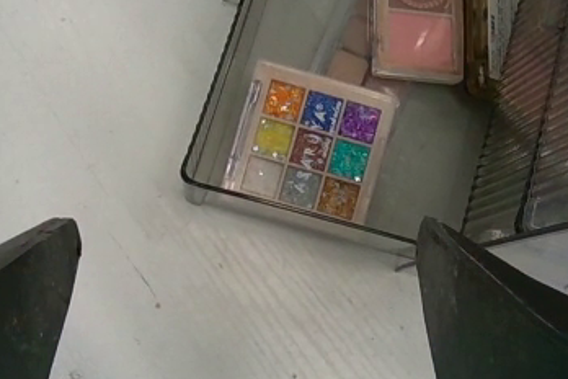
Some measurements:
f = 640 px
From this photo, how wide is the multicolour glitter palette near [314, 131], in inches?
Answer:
2.8 in
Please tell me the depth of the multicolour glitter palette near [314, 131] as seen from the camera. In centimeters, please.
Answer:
30.8 cm
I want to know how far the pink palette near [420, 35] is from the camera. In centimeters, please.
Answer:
32.6 cm
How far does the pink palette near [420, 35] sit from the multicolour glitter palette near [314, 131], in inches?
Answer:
3.0 in
